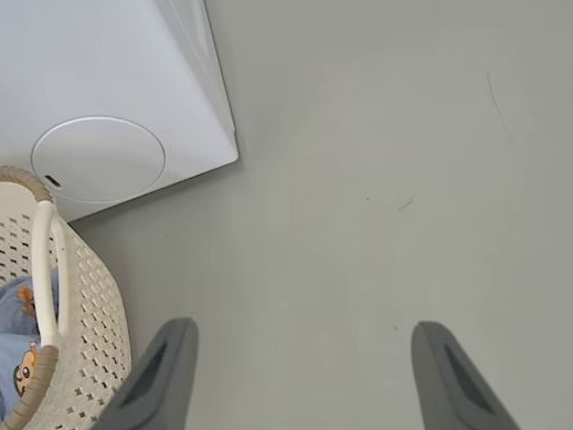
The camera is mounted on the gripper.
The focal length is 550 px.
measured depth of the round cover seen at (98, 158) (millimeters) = 453
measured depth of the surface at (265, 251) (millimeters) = 469
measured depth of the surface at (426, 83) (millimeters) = 509
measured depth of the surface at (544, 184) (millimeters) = 434
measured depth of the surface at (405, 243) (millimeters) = 439
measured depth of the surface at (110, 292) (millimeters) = 423
